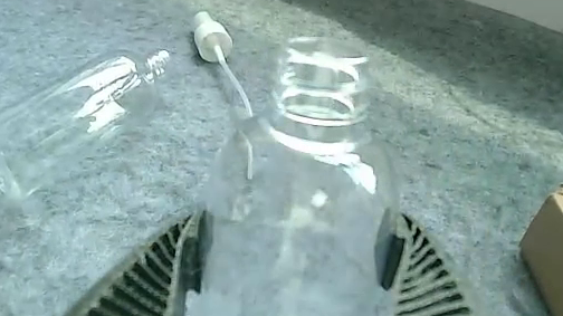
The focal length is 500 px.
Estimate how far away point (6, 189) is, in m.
0.245
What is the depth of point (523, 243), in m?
0.241
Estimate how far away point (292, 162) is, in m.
0.114
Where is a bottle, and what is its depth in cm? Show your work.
Position in the image: (302, 192)
Opposite edges: (204, 211), (393, 227)
Size in pixels = √((393 - 204)² + (227 - 211)²) = 190 px
True size ≈ 4.4 cm
Distance = focal length · true size / size in pixels = 500 · 4.4 / 190 = 11.6 cm
